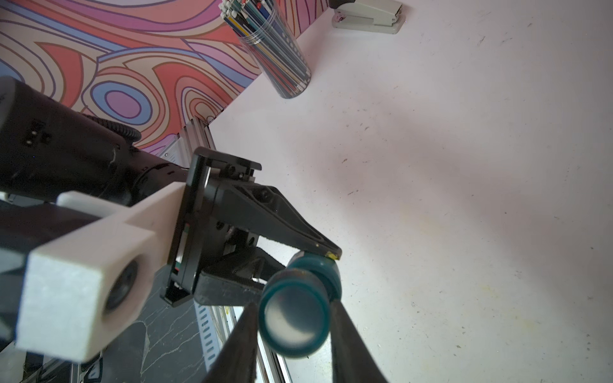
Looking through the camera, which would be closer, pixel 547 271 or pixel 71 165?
pixel 71 165

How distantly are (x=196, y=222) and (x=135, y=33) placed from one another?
528mm

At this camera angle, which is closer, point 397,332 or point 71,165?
point 71,165

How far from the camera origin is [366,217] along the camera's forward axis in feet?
1.074

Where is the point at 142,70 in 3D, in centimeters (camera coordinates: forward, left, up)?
(50.0, 35.7, 26.2)

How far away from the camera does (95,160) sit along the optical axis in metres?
0.141

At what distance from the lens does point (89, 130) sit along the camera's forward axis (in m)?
0.138

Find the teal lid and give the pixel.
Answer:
[294,318]

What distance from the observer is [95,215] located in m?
0.084

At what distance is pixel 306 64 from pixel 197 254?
427mm

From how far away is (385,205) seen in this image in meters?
0.320

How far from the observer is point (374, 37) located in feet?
1.347

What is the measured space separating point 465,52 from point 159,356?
745 millimetres

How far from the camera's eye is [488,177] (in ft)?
0.895

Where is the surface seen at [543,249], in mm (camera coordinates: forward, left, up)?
(234, -270, -59)

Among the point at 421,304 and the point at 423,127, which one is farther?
the point at 423,127

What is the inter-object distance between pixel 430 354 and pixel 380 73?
398 millimetres

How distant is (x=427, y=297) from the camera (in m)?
0.268
